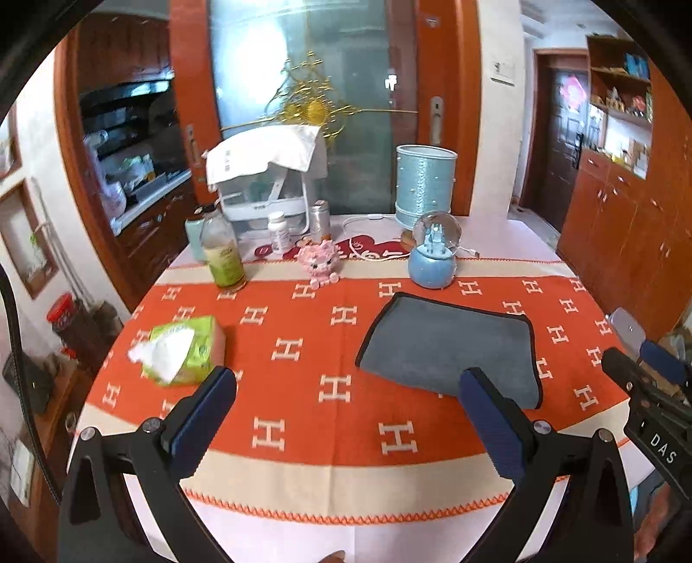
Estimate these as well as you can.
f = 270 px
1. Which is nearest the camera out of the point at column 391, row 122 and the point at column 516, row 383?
the point at column 516, row 383
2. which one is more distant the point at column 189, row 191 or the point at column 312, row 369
the point at column 189, row 191
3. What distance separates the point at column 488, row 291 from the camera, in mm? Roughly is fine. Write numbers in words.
five hundred twelve millimetres
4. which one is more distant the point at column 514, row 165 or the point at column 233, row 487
the point at column 514, row 165
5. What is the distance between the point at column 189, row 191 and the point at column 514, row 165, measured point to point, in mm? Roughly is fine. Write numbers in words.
two thousand seventy-five millimetres
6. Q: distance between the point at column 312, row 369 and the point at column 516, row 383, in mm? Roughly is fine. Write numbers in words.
three hundred eighteen millimetres
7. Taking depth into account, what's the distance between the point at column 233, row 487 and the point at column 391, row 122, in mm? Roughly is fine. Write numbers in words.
nine hundred three millimetres
